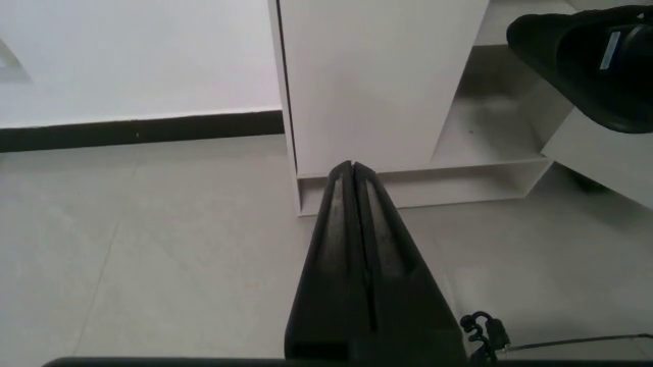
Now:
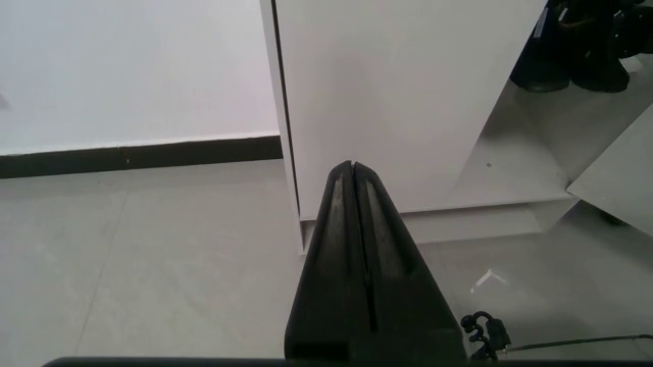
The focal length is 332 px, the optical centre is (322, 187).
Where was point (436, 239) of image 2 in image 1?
[421, 203]
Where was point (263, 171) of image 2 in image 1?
[264, 145]
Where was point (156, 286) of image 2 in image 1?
[166, 245]
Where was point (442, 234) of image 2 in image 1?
[429, 199]
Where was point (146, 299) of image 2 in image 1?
[156, 255]
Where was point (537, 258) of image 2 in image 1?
[516, 220]
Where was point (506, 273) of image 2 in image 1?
[488, 233]
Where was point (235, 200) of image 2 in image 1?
[237, 170]
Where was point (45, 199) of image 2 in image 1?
[60, 169]
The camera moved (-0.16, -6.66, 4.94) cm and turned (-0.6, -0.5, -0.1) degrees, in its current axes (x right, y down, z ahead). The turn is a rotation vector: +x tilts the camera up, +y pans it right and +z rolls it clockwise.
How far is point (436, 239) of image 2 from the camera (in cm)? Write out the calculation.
Same point in image 1: (421, 203)
Lens distortion: small
Corrected for the turn = (421, 203) rotated by (0.6, 0.5, 0.1) degrees = (424, 200)
Shift in y = 200 - 239 = -39 px
Pixels from centre = 200 - 187 = 13 px
Depth = (focal length * move down - pixels from centre * move ahead) / shift = (332 * (-6.66) - 13 * 4.94) / (-39) = (-2211.12 - 64.22) / (-39) = -2275.34 / (-39) = 58.3 cm
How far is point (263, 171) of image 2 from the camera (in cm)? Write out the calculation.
Same point in image 1: (264, 145)
Lens distortion: small
Corrected for the turn = (264, 145) rotated by (0.6, 0.5, 0.1) degrees = (267, 141)
Shift in y = 141 - 171 = -30 px
Pixels from centre = 141 - 187 = -46 px
Depth = (focal length * move down - pixels from centre * move ahead) / shift = (332 * (-6.66) - (-46) * 4.94) / (-30) = (-2211.12 - (-227.24)) / (-30) = -1983.88 / (-30) = 66.1 cm
